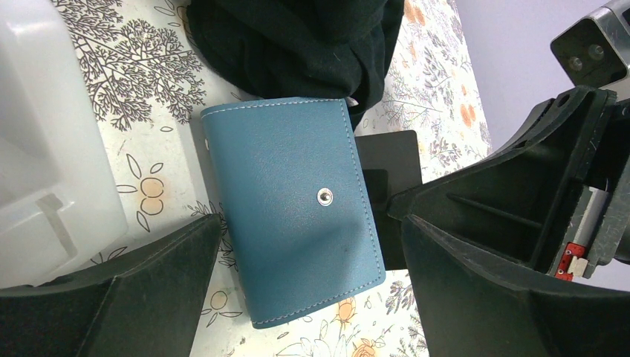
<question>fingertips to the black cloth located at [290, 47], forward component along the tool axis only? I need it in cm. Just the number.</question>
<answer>5.3</answer>
